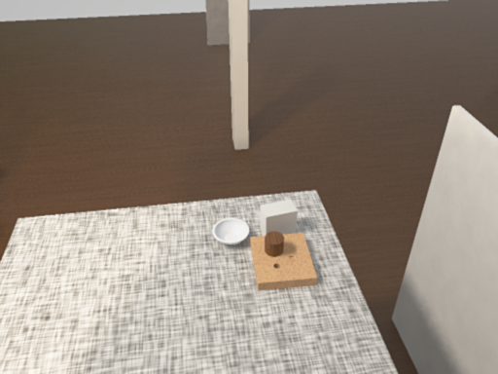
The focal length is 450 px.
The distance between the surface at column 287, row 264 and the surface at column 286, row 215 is 130 mm.
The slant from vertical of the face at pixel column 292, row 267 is 89 degrees.
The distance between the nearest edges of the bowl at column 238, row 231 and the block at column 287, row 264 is 8 mm.
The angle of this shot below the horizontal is 36 degrees.
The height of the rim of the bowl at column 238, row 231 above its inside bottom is 26 mm.
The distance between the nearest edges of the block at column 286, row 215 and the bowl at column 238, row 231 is 37 mm.
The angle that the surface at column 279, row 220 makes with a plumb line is 0 degrees.
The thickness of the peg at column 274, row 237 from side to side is 45 mm.
